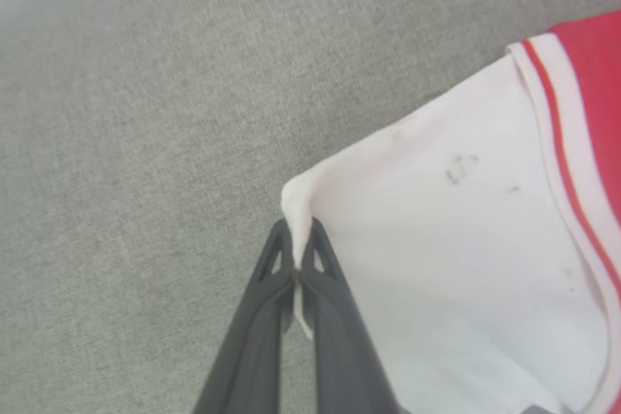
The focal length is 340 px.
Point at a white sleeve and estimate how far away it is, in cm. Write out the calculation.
Location: (430, 202)
Opposite edges: (384, 127), (545, 408)
Apparent size = √((545 − 384)² + (408 − 127)²) = 324 px
True size ≈ 12.2 cm
Distance from the camera = focal length × true size / apparent size = 340 × 12.2 / 324 = 12.8 cm
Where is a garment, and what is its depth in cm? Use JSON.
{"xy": [602, 122], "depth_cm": 12.1}
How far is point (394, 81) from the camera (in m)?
0.143
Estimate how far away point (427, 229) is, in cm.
12.9
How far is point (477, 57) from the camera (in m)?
0.138
